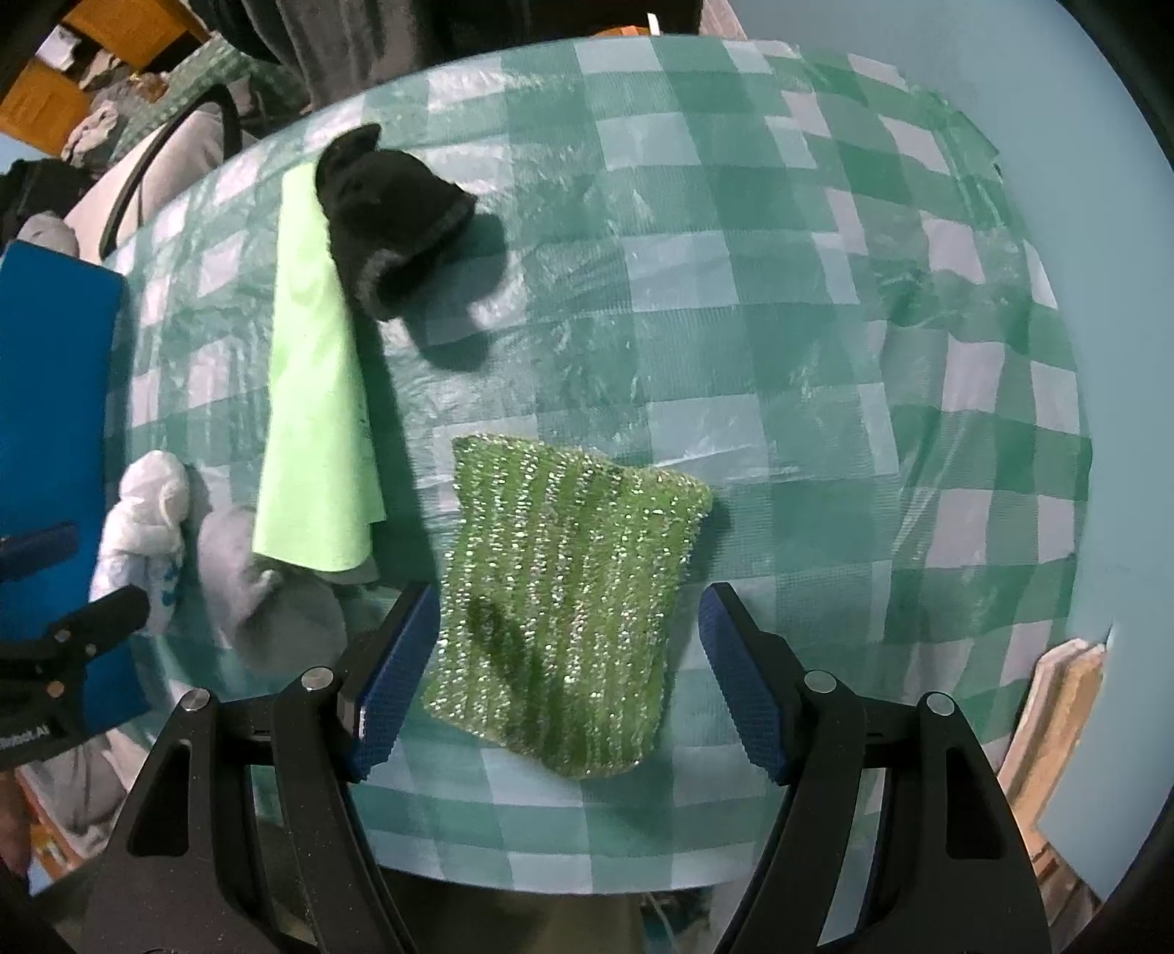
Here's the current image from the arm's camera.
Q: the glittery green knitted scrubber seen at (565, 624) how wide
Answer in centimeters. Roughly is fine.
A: 7 cm
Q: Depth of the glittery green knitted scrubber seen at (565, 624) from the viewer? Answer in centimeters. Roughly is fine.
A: 13 cm
